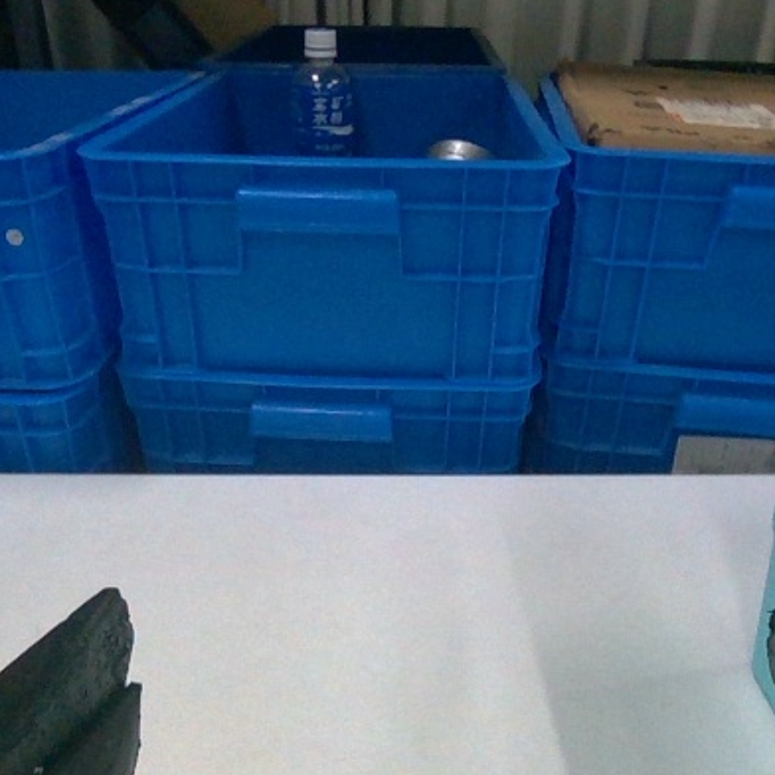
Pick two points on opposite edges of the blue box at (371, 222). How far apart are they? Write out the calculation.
True size ≈ 29.0 cm
Endpoints: (106, 216), (546, 226)
Size in pixels = √((546 - 106)² + (226 - 216)²) = 440 px
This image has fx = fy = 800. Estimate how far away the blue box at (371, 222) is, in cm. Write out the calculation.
Distance from the camera = focal length · true size / size in pixels = 800 · 29.0 / 440 = 52.7 cm
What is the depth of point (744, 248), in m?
0.56
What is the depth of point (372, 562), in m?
0.49
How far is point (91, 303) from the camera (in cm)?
55.8
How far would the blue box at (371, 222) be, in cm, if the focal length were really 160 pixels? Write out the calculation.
Distance from the camera = focal length · true size / size in pixels = 160 · 29.0 / 440 = 10.5 cm
